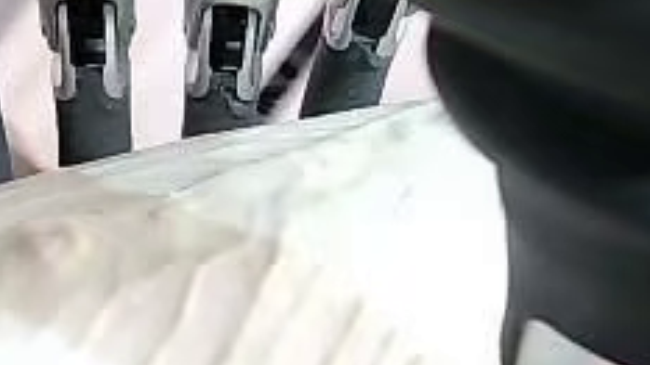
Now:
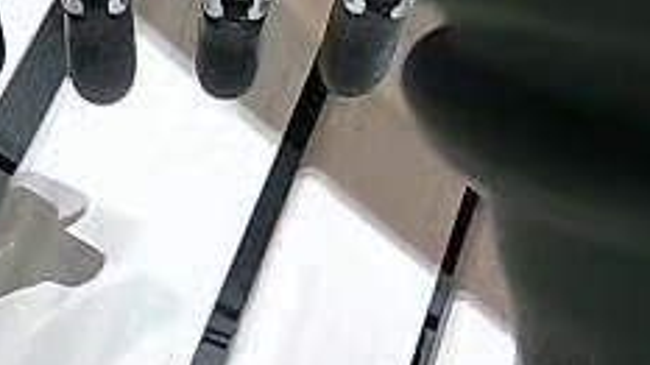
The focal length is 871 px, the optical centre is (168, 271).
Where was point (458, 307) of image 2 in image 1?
hidden
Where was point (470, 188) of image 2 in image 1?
hidden
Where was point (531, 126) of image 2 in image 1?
on the gripper
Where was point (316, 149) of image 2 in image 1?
out of view
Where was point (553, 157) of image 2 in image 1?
on the gripper
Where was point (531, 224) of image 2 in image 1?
on the gripper
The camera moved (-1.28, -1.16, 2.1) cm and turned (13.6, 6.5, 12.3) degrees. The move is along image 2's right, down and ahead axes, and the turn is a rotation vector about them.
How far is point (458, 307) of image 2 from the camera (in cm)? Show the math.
Same point in image 1: hidden, so can't triangulate
Depth by eye ≈ 30.4 cm
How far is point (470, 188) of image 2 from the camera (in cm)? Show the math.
Same point in image 1: hidden, so can't triangulate
Depth by eye ≈ 30.9 cm
